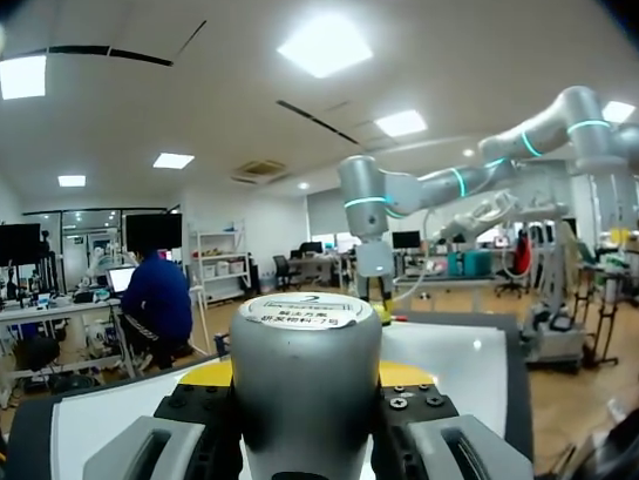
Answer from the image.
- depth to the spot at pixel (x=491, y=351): 41.2 centimeters
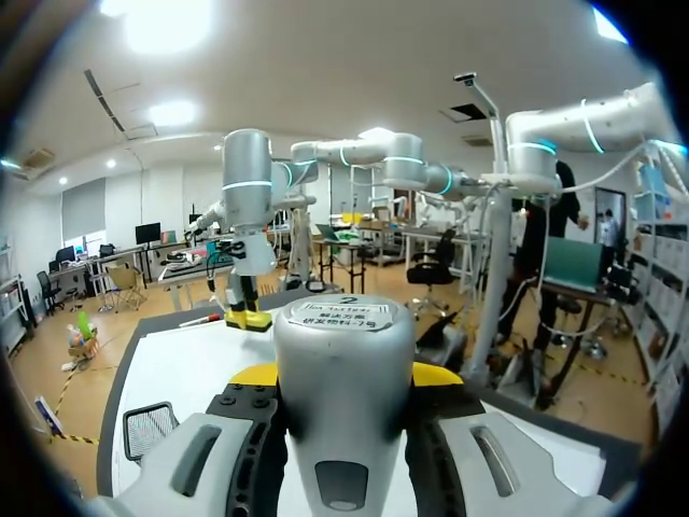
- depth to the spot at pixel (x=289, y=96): 227.7 centimeters
